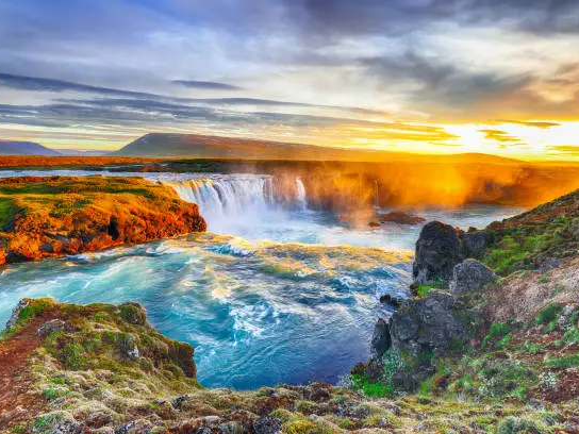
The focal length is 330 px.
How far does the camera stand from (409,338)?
46.5 feet

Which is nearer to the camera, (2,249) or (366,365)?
(366,365)

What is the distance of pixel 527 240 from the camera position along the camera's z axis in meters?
20.1

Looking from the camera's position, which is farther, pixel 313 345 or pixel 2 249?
pixel 2 249

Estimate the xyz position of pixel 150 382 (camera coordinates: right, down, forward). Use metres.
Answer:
(-4.34, 5.17, 10.37)

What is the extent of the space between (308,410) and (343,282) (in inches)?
857

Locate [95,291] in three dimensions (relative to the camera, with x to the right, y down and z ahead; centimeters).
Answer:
(-1539, 596, 2624)

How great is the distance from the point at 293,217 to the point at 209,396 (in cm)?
5844

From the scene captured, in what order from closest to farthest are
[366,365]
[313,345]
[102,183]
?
[366,365] < [313,345] < [102,183]

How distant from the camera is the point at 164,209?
45.2 meters

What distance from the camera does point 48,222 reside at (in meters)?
33.7

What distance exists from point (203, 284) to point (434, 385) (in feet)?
69.1

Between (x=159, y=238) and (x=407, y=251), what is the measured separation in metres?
30.5

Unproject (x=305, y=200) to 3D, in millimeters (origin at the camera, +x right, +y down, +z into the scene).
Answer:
(3734, -3714, 76197)

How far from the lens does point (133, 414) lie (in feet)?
24.3

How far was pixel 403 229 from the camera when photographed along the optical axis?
2283 inches

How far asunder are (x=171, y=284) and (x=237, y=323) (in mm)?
8856

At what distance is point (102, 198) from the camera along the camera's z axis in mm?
41720

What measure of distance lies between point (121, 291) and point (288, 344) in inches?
578

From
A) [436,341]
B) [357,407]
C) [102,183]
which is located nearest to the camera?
[357,407]

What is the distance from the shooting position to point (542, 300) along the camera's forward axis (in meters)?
12.7

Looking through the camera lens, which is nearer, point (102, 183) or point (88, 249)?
point (88, 249)

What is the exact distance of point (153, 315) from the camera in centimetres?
2358
